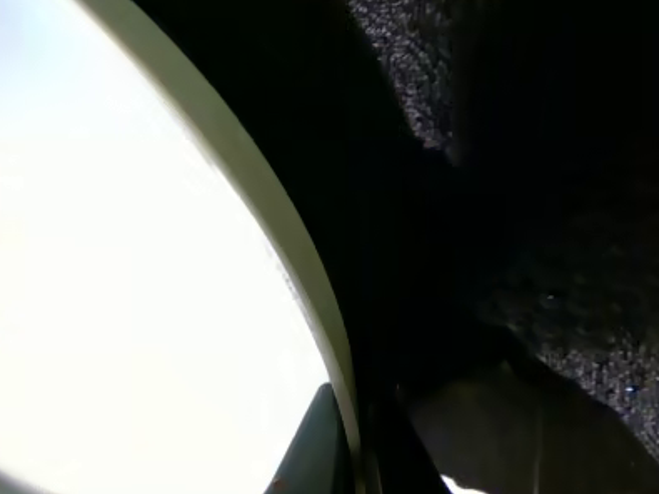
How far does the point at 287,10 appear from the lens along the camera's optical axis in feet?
0.222

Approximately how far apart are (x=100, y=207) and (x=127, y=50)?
0.033 m

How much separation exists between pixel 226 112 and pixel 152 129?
0.55 inches

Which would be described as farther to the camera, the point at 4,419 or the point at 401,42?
the point at 4,419

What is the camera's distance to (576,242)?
0.234ft

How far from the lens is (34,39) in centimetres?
8.1

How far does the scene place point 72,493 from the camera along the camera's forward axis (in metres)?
0.158

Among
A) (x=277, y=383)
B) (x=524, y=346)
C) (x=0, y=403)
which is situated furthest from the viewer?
(x=0, y=403)

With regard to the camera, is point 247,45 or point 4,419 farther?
point 4,419

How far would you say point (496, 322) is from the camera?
0.082m

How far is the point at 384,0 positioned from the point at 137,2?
0.035 m

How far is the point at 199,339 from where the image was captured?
0.106 meters

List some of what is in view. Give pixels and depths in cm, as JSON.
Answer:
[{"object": "tray floor", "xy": [648, 177], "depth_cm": 6.4}]

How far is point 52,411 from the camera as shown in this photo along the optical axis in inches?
5.58

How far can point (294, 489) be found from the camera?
6.1 centimetres

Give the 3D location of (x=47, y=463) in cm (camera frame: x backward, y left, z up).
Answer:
(-15.5, 7.9, -6.1)

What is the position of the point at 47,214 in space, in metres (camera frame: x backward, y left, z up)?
(-0.102, 0.053, 0.006)
